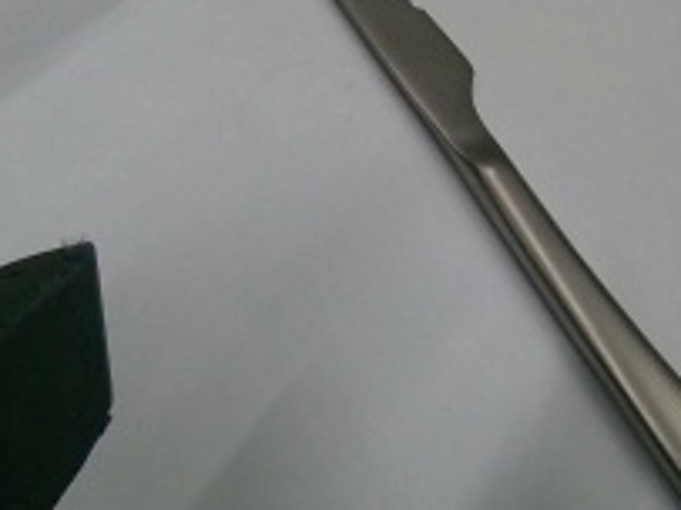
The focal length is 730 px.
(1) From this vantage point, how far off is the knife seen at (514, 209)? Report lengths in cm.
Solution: 15.3 centimeters.
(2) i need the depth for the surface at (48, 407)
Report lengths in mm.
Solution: 80 millimeters.
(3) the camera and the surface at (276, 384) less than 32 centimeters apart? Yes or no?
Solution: Yes.
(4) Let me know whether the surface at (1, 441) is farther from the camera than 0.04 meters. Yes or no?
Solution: Yes.
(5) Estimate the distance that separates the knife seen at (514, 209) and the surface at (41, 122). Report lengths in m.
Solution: 0.106 meters.
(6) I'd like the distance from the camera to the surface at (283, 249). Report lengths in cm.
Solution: 15.0 centimeters.
